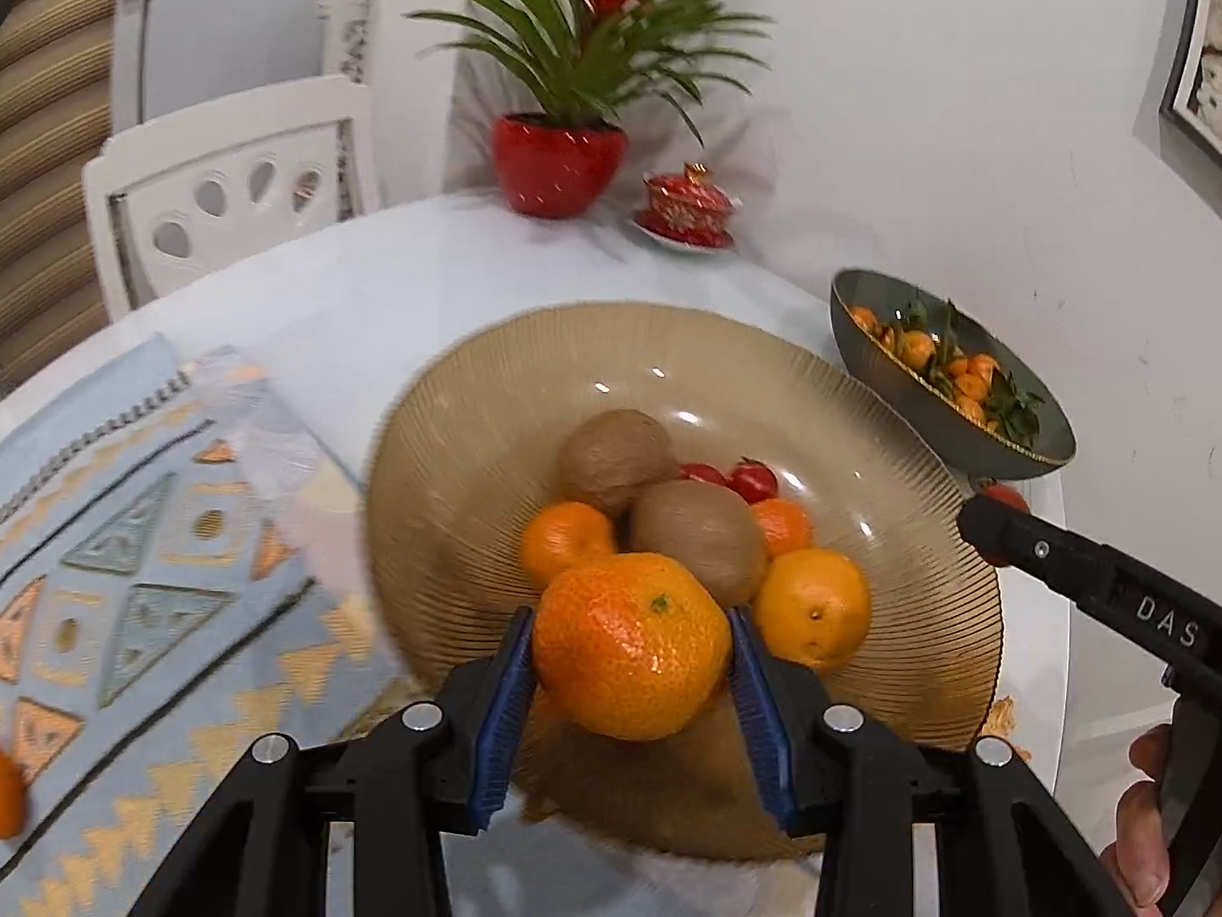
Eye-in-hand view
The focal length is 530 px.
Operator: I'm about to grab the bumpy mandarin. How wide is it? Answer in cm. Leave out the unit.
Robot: 4.2
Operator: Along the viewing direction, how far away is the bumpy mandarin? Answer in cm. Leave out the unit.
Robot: 9.9
